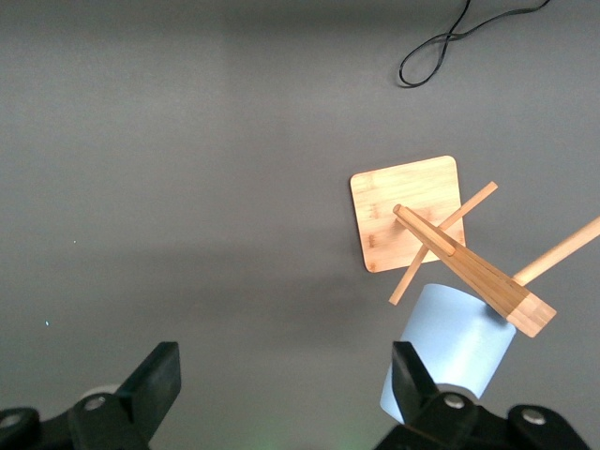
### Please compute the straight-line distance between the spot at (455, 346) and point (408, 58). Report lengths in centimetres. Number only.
42.0

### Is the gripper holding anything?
No, its black jaws are open with nothing gripped between them.

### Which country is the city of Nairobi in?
Kenya

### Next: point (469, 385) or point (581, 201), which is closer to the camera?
point (469, 385)

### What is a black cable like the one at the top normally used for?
Carrying power or data

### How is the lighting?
The lighting is dim and uneven, with soft shadows across the grey surface.

